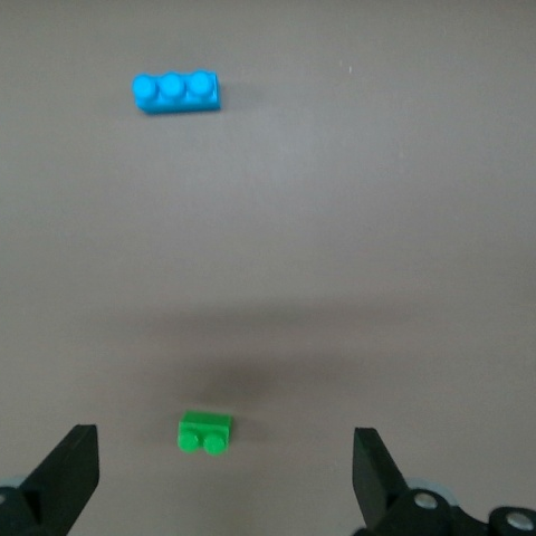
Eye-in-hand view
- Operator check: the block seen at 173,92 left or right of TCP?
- Left
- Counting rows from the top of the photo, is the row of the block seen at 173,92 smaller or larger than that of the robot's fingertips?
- Smaller
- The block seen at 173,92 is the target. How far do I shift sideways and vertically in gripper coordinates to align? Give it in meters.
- Left by 0.081 m, then up by 0.235 m
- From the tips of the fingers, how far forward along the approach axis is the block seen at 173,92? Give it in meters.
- 0.338 m
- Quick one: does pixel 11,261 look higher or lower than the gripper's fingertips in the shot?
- Higher
